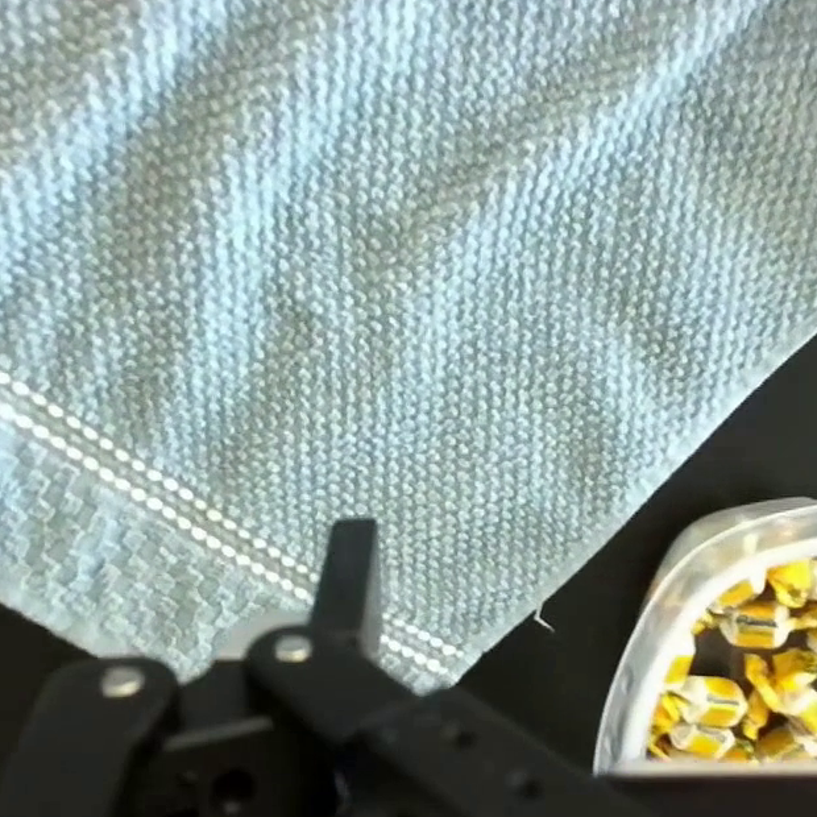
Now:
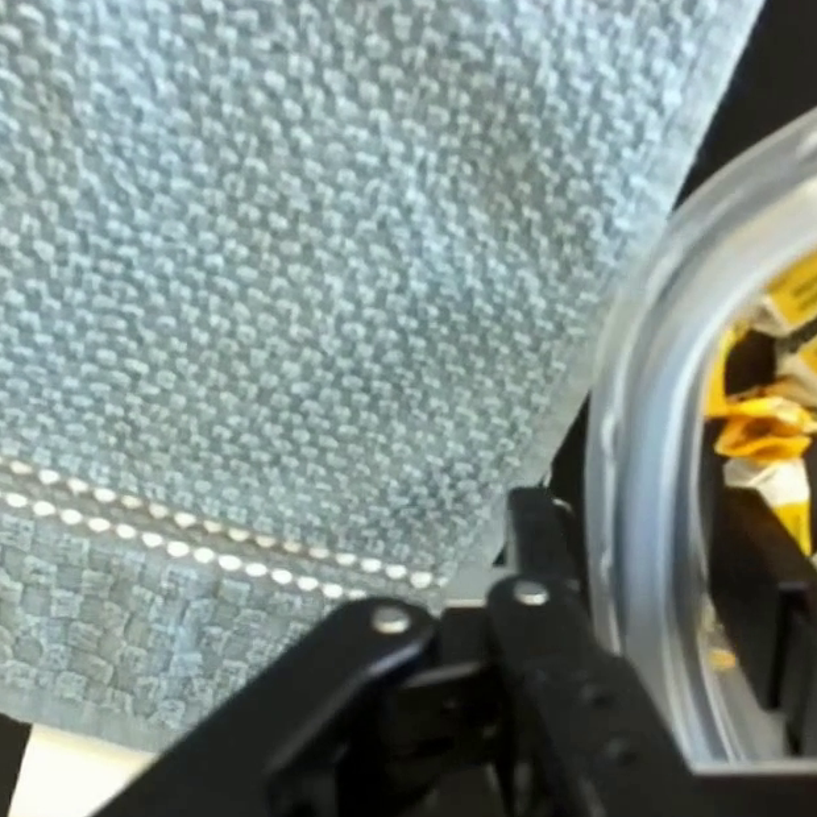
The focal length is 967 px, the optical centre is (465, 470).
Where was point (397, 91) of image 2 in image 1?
[551, 408]
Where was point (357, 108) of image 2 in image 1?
[529, 409]
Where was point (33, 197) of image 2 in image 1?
[343, 399]
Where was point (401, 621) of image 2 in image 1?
on the gripper
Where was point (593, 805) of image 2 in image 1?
on the gripper
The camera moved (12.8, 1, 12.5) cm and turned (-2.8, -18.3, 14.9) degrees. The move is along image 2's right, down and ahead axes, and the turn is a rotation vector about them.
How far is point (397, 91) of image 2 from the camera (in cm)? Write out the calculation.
Same point in image 1: (551, 408)
Lens distortion: small
Corrected for the turn = (551, 408) rotated by (2.8, 18.3, -14.9) degrees = (853, 289)
Shift in x = 853 - 397 = 456 px
Pixels from centre = 853 - 465 = 388 px
Depth = (focal length · move right - pixels from centre · move ahead) / shift = (967 · 12.8 - 388 · 12.5) / 456 = (12377.6 - 4850) / 456 = 7527.6 / 456 = 16.5 cm
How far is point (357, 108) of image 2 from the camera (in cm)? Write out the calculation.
Same point in image 1: (529, 409)
Lens distortion: small
Corrected for the turn = (529, 409) rotated by (2.8, 18.3, -14.9) degrees = (828, 297)
Shift in x = 828 - 357 = 471 px
Pixels from centre = 828 - 465 = 363 px
Depth = (focal length · move right - pixels from centre · move ahead) / shift = (967 · 12.8 - 363 · 12.5) / 471 = (12377.6 - 4537.5) / 471 = 7840.1 / 471 = 16.6 cm
